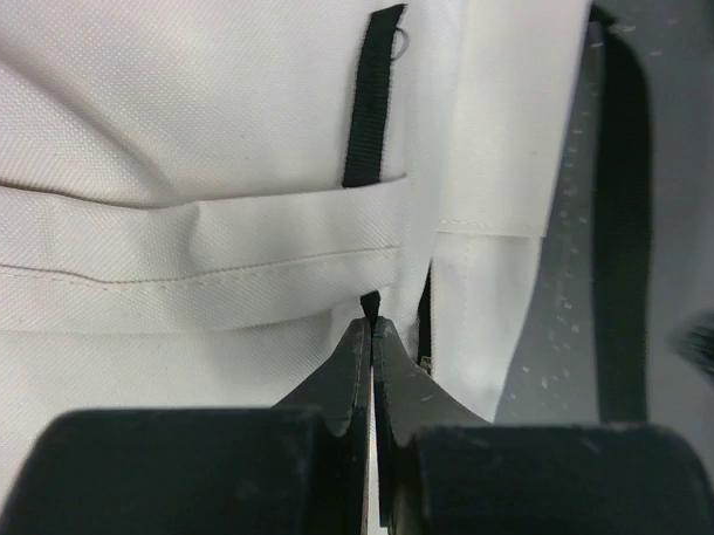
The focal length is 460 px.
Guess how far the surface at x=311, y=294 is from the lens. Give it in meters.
0.135 m
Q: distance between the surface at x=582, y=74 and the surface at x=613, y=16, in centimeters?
2.8 cm
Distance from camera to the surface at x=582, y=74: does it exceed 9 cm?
yes
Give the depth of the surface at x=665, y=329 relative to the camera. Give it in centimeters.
23.9 cm
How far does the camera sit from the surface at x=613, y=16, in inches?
7.9 in
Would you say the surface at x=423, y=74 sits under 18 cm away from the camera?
yes
